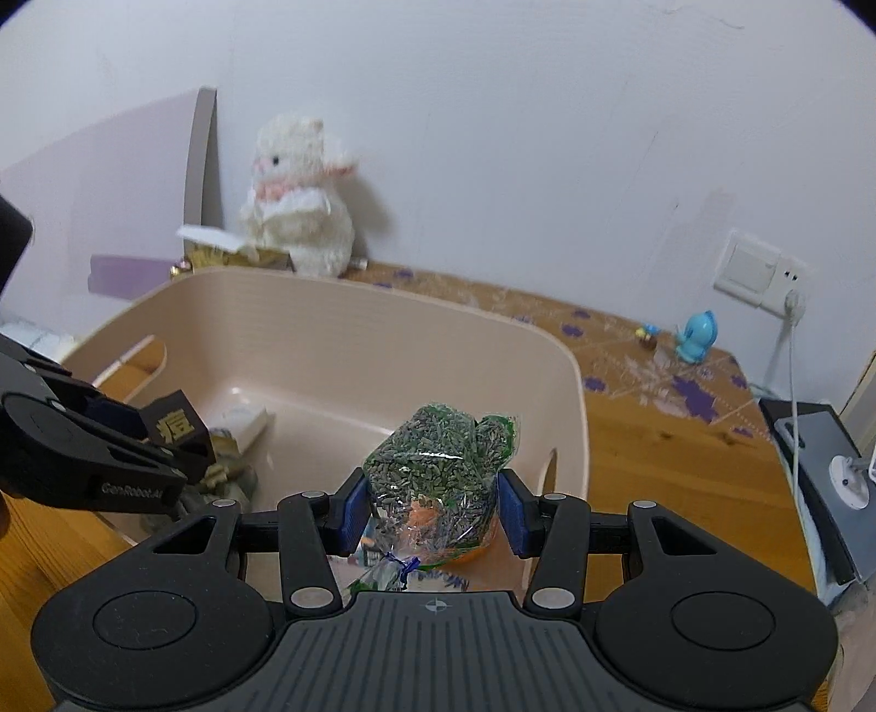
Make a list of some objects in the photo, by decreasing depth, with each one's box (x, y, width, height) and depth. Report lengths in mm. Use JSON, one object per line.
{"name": "small yellow toy", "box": [635, 324, 25, 27], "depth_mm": 467}
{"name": "blue toy figurine", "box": [676, 311, 42, 53], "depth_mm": 431}
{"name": "white plush toy", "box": [240, 114, 115, 163], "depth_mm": 427}
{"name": "beige plastic bin", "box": [65, 268, 523, 324], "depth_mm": 300}

